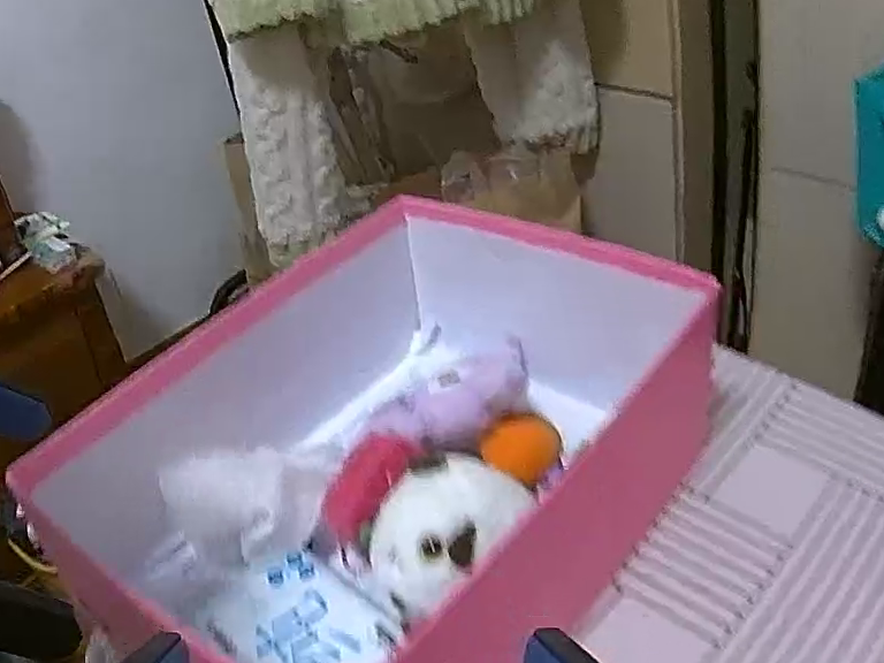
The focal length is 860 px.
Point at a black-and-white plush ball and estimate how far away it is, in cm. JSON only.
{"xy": [448, 524], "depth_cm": 35.5}
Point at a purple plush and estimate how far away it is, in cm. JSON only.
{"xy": [471, 386], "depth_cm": 43.4}
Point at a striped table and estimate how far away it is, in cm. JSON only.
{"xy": [805, 570], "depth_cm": 37.9}
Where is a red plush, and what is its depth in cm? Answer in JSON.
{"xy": [367, 480], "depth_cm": 40.5}
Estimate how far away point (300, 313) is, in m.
0.471
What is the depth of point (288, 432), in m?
0.495
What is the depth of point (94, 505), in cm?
40.6
